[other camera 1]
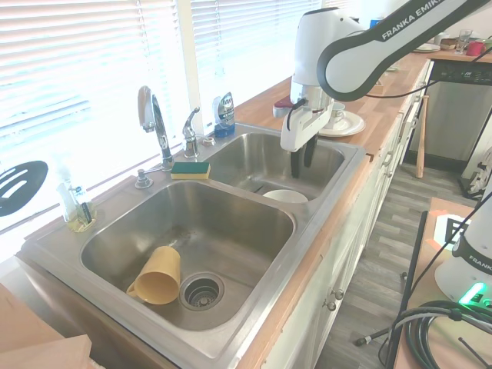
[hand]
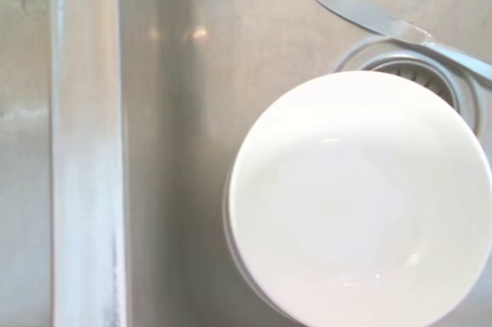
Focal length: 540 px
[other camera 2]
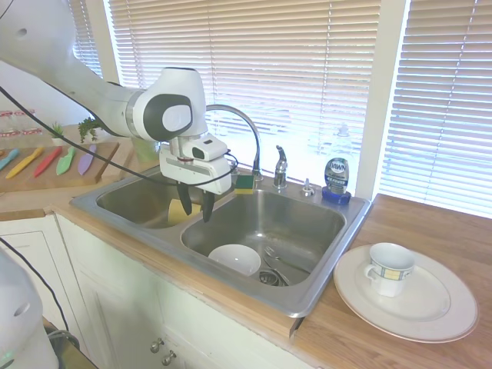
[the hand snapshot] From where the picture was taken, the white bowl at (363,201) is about 326 millimetres away.
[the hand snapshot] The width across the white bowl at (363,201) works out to 152 millimetres.
